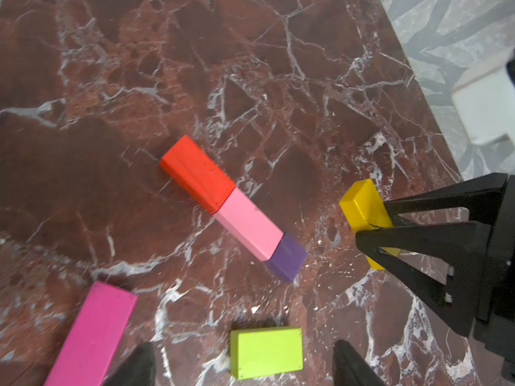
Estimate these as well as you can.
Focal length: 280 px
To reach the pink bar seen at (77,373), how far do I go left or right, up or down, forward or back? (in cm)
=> 9.6cm to the left, 6.8cm down and 3.8cm forward, gripper frame.
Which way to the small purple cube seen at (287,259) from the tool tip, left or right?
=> From what I can see, right.
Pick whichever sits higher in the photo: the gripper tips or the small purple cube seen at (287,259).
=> The small purple cube seen at (287,259) is higher in the photo.
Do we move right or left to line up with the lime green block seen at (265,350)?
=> Right, as far as I can tell.
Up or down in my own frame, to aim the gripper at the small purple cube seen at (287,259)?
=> For pointing at the small purple cube seen at (287,259), the required vertical shift in the gripper frame is down.
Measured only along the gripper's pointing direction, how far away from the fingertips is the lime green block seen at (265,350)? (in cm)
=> Around 8.1cm to go.
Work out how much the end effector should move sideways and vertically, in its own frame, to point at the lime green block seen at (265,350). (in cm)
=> In gripper coordinates, pointing the fingers straight at the lime green block seen at (265,350) calls for a shift of 1.8cm to the right and 10.8cm down.
